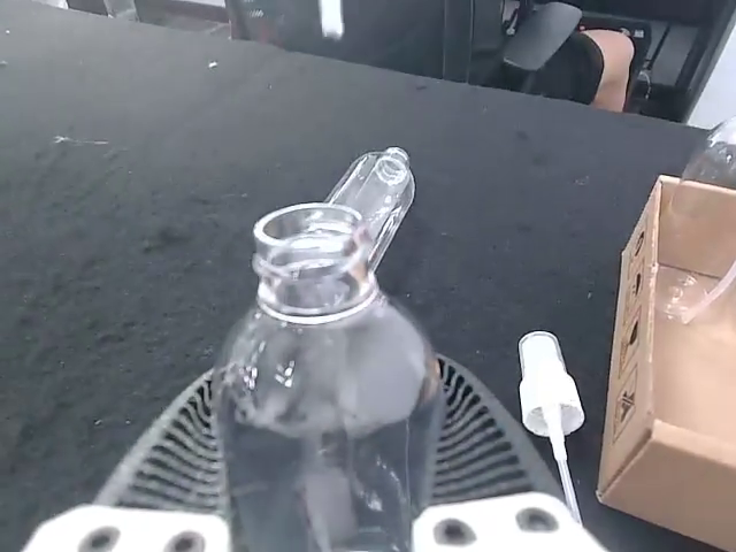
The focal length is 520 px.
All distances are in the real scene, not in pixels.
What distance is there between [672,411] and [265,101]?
0.310 meters

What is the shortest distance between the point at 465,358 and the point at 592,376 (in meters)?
0.053

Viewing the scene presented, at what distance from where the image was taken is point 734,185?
0.220 metres

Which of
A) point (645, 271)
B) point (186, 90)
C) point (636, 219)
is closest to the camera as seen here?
point (645, 271)

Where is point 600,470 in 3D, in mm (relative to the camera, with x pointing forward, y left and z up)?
(192, -88, -74)

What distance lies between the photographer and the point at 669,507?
0.168 meters

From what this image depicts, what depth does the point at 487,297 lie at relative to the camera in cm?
25.0

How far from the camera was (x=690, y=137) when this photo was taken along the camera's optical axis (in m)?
0.327

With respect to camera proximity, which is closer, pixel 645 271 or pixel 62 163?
pixel 645 271

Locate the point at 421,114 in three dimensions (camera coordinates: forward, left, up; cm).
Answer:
(35.5, -4.1, 10.6)

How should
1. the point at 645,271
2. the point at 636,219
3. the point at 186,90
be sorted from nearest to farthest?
the point at 645,271, the point at 636,219, the point at 186,90

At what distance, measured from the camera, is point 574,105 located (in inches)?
13.99

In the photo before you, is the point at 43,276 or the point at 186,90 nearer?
the point at 43,276

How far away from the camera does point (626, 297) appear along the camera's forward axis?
230mm

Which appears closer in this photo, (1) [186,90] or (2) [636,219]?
(2) [636,219]

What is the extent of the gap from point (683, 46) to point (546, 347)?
162.4cm

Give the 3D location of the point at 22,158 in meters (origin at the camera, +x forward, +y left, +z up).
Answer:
(0.345, 0.223, 0.074)

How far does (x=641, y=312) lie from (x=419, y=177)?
0.504ft

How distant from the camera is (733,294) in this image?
0.245 metres

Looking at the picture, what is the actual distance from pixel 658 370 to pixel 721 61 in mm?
1583

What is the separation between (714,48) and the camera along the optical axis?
1384 millimetres

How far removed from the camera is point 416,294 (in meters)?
0.253

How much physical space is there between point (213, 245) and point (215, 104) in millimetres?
144
